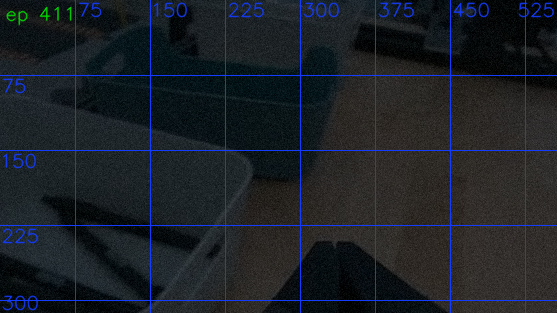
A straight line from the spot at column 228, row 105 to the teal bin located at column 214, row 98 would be 1.1cm long.
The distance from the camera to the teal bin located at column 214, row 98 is 34.0cm.
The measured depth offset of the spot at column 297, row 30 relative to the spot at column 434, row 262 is 19.1cm.
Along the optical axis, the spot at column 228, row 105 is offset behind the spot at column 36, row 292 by 7.6cm.
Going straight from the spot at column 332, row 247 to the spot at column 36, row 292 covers 23.2cm.
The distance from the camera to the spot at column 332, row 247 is 10.1cm.
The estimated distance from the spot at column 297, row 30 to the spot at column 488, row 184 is 25.5cm.
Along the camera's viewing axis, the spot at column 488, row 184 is 41.1cm out.
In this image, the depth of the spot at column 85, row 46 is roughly 280.9cm.
